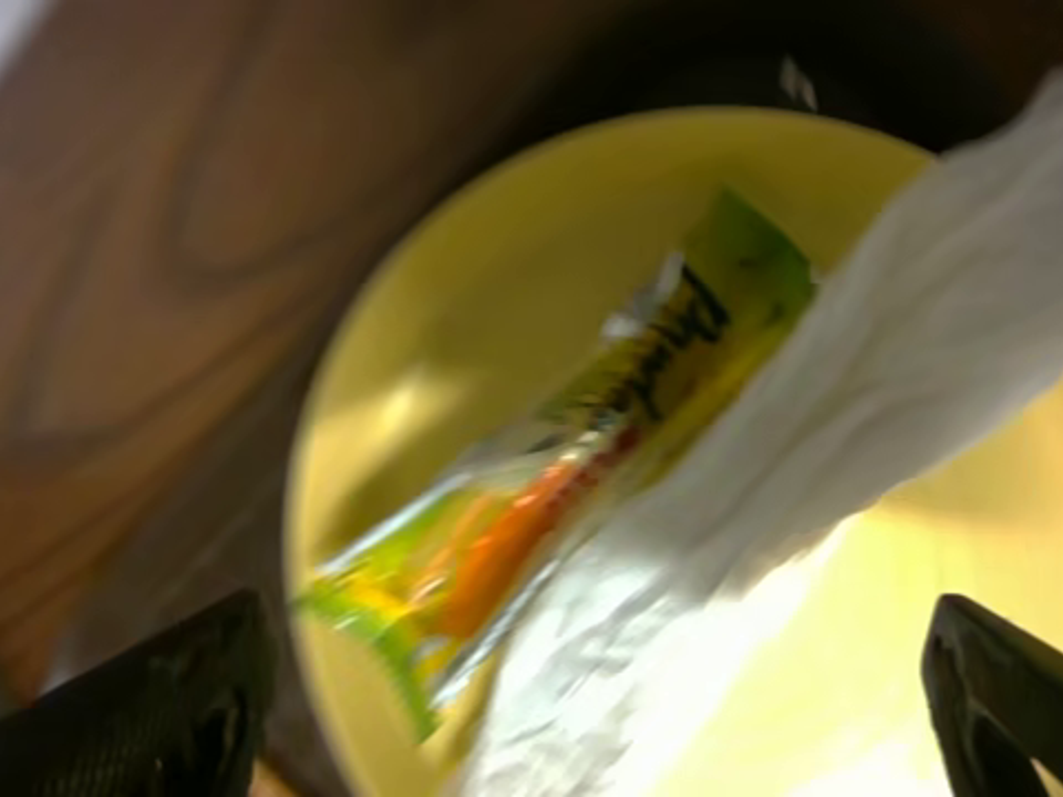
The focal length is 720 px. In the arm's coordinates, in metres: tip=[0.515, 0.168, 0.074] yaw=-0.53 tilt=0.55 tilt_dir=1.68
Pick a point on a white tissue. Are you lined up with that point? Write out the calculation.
White tissue: at (931, 311)
Spot straight below the gripper: (665, 586)
Error right in the picture: about 0.044 m
Error up in the picture: about 0.048 m
Picture right, in the arm's axes = (cos(yaw), sin(yaw)) = (cos(-0.53), sin(-0.53)) = (0.863, -0.506)
Picture up, in the arm's axes = (-sin(yaw), cos(yaw)) = (0.506, 0.863)
Move = error right * picture right + error up * picture up = 0.044 * (0.863, -0.506) + 0.048 * (0.506, 0.863) = (0.062, 0.019) m
Goal = tip + move = (0.515, 0.168) + (0.062, 0.019) = (0.577, 0.187) m
Length of the move = sqrt(0.062^2 + 0.019^2) = 0.065 m
Lined up (within 0.02 m)? 0.065 >= 0.02, so no
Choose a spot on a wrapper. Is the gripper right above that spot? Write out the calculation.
Wrapper: at (554, 479)
Spot straight below the gripper: (665, 586)
Error right in the picture: about -0.025 m
Error up in the picture: about 0.018 m
Picture right, in the arm's axes = (cos(yaw), sin(yaw)) = (cos(-0.53), sin(-0.53)) = (0.863, -0.506)
Picture up, in the arm's axes = (-sin(yaw), cos(yaw)) = (0.506, 0.863)
Move = error right * picture right + error up * picture up = -0.025 * (0.863, -0.506) + 0.018 * (0.506, 0.863) = (-0.012, 0.028) m
Goal = tip + move = (0.515, 0.168) + (-0.012, 0.028) = (0.503, 0.196) m
Length of the move = sqrt((-0.012)^2 + 0.028^2) = 0.030 m
Lined up (within 0.02 m)? 0.030 >= 0.02, so no
